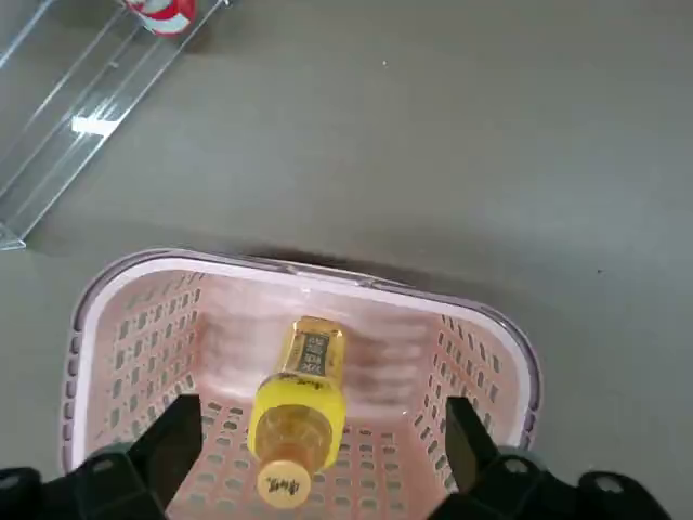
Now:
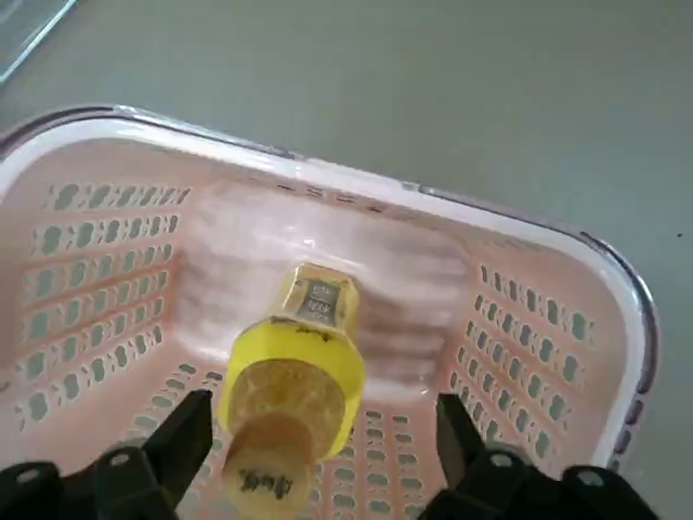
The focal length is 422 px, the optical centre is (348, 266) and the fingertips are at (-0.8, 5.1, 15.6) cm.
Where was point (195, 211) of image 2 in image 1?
[213, 283]
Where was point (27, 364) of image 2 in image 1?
[111, 417]
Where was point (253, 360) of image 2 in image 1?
[270, 406]
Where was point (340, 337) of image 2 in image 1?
[327, 384]
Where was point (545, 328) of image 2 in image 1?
[479, 363]
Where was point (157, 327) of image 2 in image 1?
[189, 375]
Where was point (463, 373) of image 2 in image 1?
[432, 395]
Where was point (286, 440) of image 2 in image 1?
[294, 459]
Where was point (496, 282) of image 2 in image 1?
[450, 324]
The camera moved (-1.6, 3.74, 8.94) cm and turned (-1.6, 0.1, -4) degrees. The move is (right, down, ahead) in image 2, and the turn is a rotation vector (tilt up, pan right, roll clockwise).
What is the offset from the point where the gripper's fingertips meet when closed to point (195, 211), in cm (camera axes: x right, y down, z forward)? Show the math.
Same point in image 1: (213, 283)
Lens distortion: small
Corrected for the turn = (213, 283) rotated by (1.6, -0.1, 4) degrees = (212, 262)
Parallax in y = 262 - 211 = 51 px
Pixels from centre = 262 - 266 = -4 px
Depth = (focal length * move down - pixels from centre * move ahead) / parallax = (422 * 3.74 - (-4) * 8.94) / 51 = (1578.28 - (-35.76)) / 51 = 1614.04 / 51 = 31.6 cm
Right of the camera = (x - centre x) * depth / focal length = (195 - 348) * 31.6 / 422 = -11.5 cm
Down from the camera = (y - centre y) * depth / focal length = (211 - 266) * 31.6 / 422 = -4.1 cm
From the fingertips = (right, down, depth) - fingertips = (-11.5, -4.1, 31.6) - (-0.8, 5.1, 15.6) = (-10.7, -9.2, 16.0) cm
Between the fingers? no
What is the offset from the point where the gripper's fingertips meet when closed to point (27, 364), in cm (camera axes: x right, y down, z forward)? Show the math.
Same point in image 1: (111, 417)
Lens distortion: small
Corrected for the turn = (111, 417) rotated by (1.6, -0.1, 4) degrees = (103, 387)
Parallax in x = 103 - 27 = 76 px
Pixels from centre = 103 - 348 = -245 px
Depth = (focal length * move right - pixels from centre * move ahead) / parallax = (422 * (-1.6) - (-245) * 8.94) / 76 = (-675.2 - (-2190.3)) / 76 = 1515.1 / 76 = 19.9 cm
Right of the camera ~ -15.3 cm
Down from the camera ~ 4.7 cm
From the fingertips = (right, down, depth) - fingertips = (-15.3, 4.7, 19.9) - (-0.8, 5.1, 15.6) = (-14.5, -0.4, 4.3) cm
Between the fingers? no
